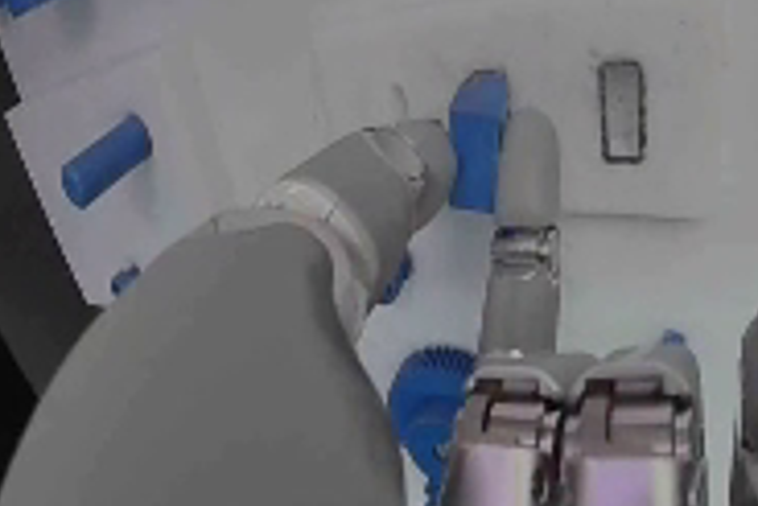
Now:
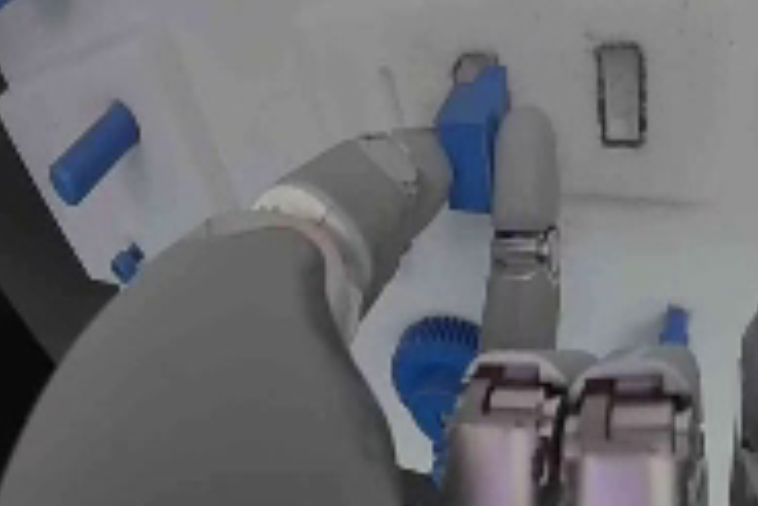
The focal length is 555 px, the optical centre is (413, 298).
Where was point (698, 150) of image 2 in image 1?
[693, 165]
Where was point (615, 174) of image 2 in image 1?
[616, 191]
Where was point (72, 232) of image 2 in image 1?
[72, 252]
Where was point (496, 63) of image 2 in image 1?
[504, 79]
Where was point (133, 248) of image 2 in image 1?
[133, 267]
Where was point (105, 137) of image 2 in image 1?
[117, 147]
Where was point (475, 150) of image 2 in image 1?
[481, 146]
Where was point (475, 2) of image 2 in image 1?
[487, 21]
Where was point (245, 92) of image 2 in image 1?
[259, 111]
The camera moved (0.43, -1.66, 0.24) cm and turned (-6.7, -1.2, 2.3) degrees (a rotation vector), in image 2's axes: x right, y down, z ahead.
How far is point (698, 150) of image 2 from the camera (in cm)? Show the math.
Match in image 1: (693, 165)
Lens distortion: too large to triangulate
Depth ~ 12.3 cm
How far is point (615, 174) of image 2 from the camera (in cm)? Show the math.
Match in image 1: (616, 191)
Lens distortion: too large to triangulate
Depth ~ 13.7 cm
